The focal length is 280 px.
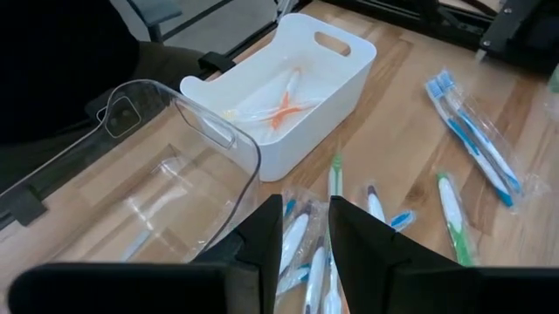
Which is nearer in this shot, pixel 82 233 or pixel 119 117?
pixel 82 233

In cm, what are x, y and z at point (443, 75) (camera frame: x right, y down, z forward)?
(22.5, -11.4, 38.6)

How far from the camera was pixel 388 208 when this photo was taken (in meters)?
0.292

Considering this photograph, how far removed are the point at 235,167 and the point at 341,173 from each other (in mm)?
121

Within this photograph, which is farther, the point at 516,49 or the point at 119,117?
the point at 516,49

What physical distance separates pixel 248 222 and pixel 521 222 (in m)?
0.320

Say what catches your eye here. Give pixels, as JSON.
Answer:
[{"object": "clear-wrapped blue-and-white toothbrush", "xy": [297, 235]}]

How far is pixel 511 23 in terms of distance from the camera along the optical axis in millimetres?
422

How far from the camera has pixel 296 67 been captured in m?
0.411

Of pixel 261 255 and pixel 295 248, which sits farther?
pixel 295 248

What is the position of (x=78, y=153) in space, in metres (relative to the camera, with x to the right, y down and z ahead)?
(-0.238, -0.006, 0.333)

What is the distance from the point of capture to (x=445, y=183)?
30.3 centimetres

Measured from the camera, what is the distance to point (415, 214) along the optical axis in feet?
0.943

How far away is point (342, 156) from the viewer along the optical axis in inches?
13.09

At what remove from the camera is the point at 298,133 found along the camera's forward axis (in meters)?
0.272

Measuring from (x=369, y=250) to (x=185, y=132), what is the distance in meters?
0.333

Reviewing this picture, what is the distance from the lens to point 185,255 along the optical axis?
271mm

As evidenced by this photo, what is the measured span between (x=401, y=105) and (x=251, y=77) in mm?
203
